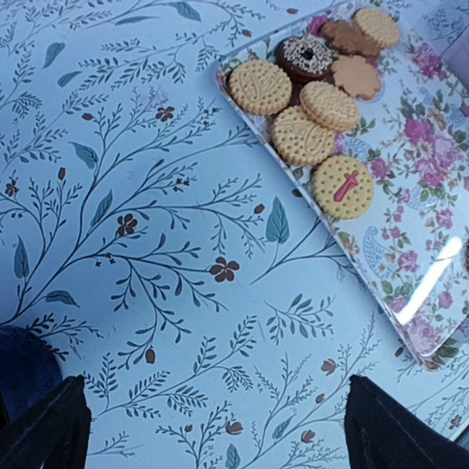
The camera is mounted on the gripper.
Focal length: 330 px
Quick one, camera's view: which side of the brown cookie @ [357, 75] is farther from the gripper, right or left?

right

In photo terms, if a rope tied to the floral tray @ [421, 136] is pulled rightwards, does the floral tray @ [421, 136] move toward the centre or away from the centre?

away from the centre

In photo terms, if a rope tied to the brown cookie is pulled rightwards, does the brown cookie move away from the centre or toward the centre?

away from the centre

